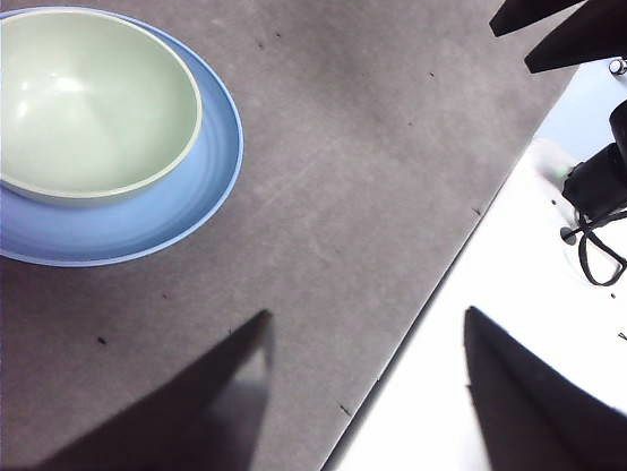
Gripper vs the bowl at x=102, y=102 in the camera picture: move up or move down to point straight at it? up
